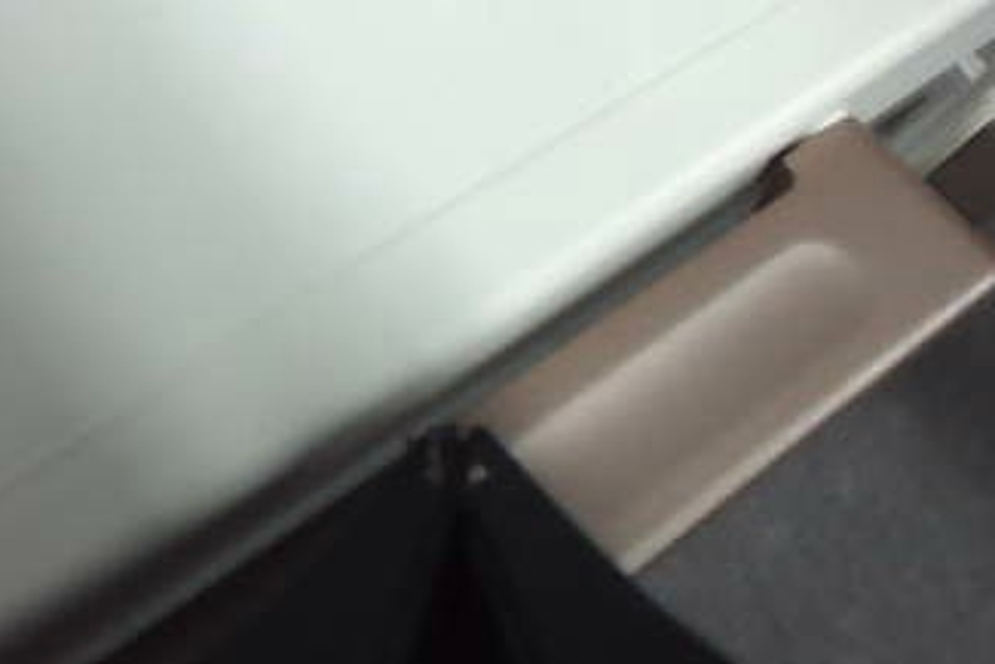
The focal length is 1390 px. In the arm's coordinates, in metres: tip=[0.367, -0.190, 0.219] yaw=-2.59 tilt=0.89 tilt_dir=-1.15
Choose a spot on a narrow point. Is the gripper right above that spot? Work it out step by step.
Narrow point: pixel (448, 475)
Going straight down, the gripper lands at: (451, 557)
Error right in the picture ≈ -0.002 m
Error up in the picture ≈ 0.002 m
Picture right, in the arm's axes = (cos(yaw), sin(yaw)) = (cos(-2.59), sin(-2.59)) = (-0.852, -0.524)
Picture up, in the arm's axes = (-sin(yaw), cos(yaw)) = (0.524, -0.852)
Move = error right × picture right + error up × picture up = -0.002 × (-0.852, -0.524) + 0.002 × (0.524, -0.852) = (0.003, -0.001) m
Target = tip + move = (0.367, -0.190) + (0.003, -0.001) = (0.370, -0.191) m
Distance to move = √(0.003² + (-0.001)²) = 0.003 m
Lined up (within 0.02 m)? 0.003 < 0.02, so yes
